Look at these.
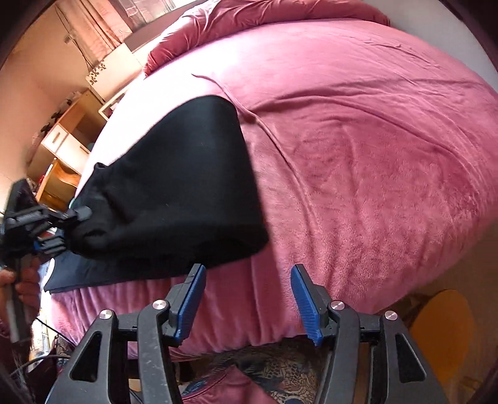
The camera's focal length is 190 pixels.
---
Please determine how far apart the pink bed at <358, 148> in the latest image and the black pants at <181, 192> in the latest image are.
About 173 mm.
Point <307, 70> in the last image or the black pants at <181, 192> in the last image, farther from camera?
My answer is point <307, 70> in the last image.
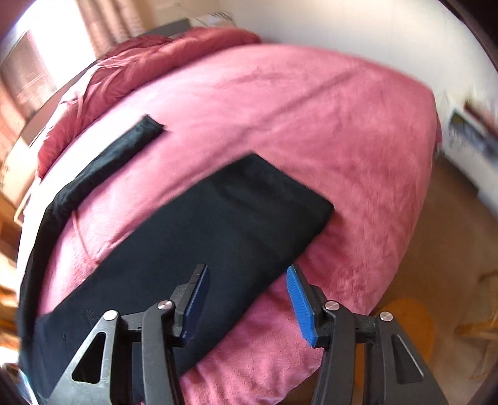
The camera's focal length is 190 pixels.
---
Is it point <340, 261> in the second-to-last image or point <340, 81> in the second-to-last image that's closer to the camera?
Point <340, 261> in the second-to-last image is closer to the camera.
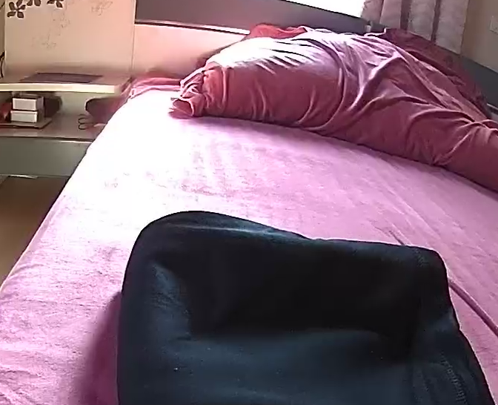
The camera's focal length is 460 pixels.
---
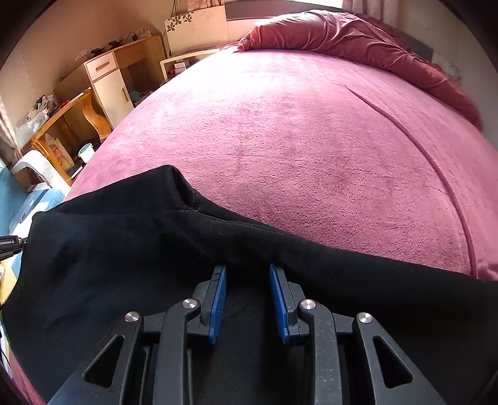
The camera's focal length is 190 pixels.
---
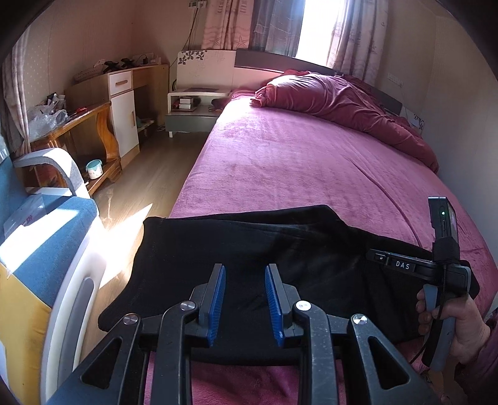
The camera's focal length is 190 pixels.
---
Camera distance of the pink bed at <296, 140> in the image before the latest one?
Somewhere near 173 mm.
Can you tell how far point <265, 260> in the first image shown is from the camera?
Point <265, 260> in the first image shown sits about 150 mm away.
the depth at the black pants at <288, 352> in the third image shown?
The depth is 271 mm.
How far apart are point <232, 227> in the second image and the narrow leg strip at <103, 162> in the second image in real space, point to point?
Roughly 316 mm.
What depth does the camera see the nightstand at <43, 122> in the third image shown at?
The camera is 1607 mm from the nightstand at <43, 122> in the third image shown.
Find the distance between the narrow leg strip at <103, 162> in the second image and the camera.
290 mm from the camera.
